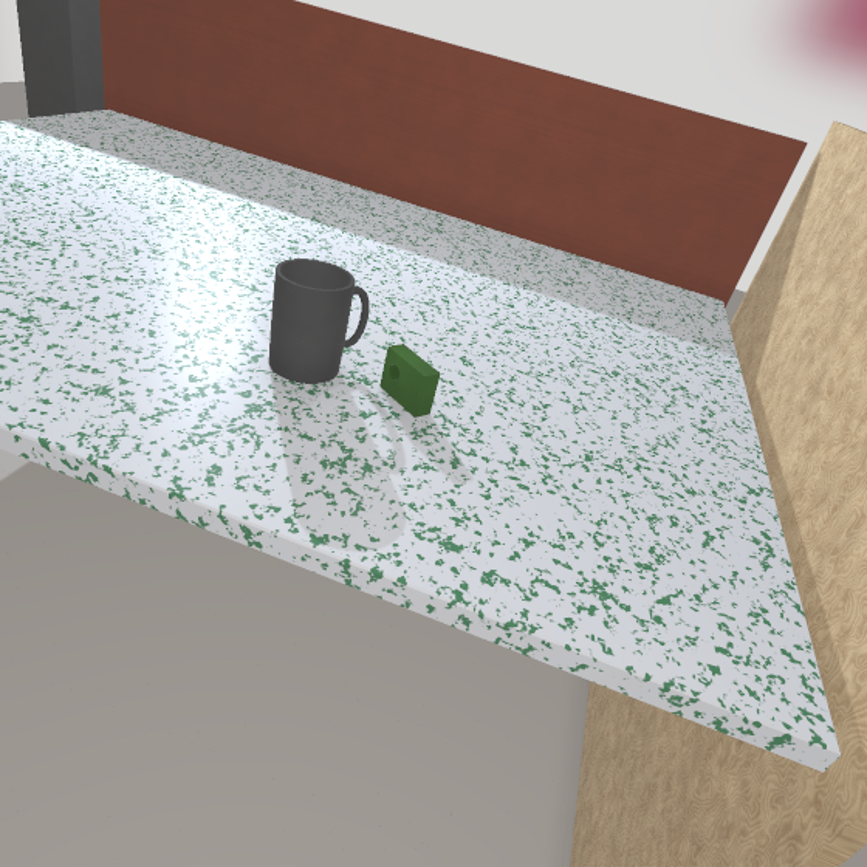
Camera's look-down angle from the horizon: 33 degrees
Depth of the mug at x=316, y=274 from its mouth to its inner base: 11.7cm
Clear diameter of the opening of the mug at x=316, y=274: 8.2cm
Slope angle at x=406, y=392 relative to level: 90 degrees
